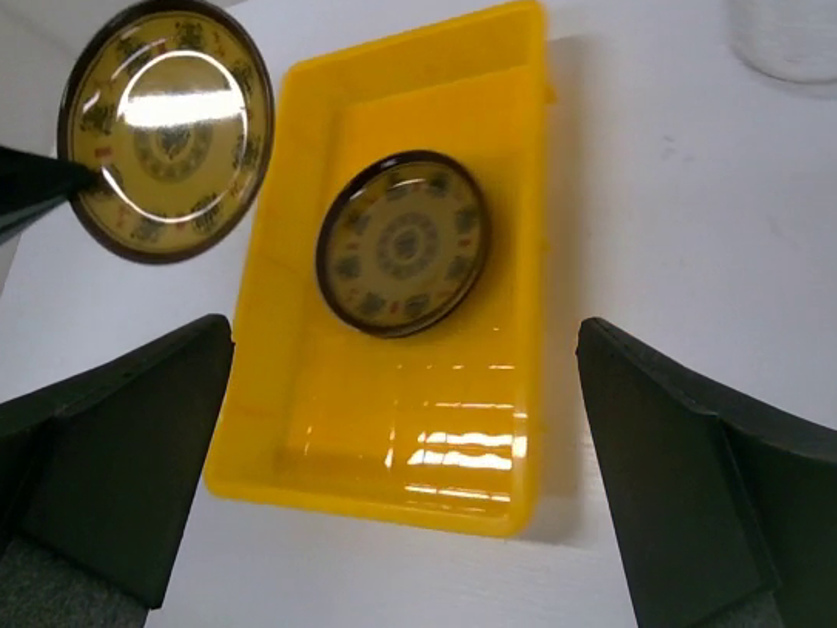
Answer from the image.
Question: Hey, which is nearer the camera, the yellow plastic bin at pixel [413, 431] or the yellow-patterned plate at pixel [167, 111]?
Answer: Of the yellow plastic bin at pixel [413, 431] and the yellow-patterned plate at pixel [167, 111], the camera is closer to the yellow-patterned plate.

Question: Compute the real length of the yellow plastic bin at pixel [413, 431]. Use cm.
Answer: The overall length of the yellow plastic bin at pixel [413, 431] works out to 36.8 centimeters.

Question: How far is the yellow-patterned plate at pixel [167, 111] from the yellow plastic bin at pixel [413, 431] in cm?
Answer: The Euclidean distance from the yellow-patterned plate at pixel [167, 111] to the yellow plastic bin at pixel [413, 431] measures 26.8 centimeters.

